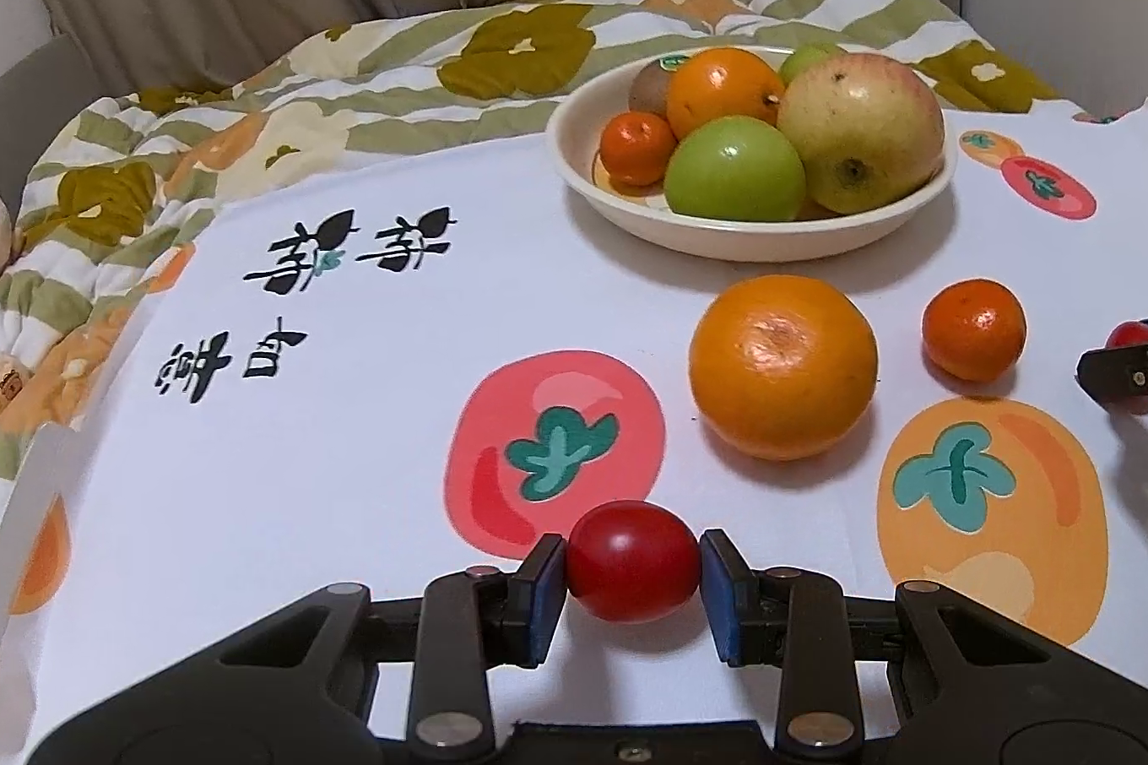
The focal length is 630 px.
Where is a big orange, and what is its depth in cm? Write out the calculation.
Location: (784, 366)
Edge pixels: (689, 363), (877, 374)
Size in pixels = √((877 - 689)² + (374 - 363)²) = 188 px
Real size ≈ 5.6 cm
Distance from the camera = focal length · real size / size in pixels = 630 · 5.6 / 188 = 18.8 cm
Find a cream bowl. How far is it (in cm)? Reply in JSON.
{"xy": [822, 230], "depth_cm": 21.4}
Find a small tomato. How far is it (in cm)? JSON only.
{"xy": [634, 561], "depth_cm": 13.6}
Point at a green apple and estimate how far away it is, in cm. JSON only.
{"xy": [735, 170], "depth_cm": 22.3}
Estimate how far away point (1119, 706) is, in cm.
5.2
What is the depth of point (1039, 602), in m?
0.155
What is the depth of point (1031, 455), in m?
0.187
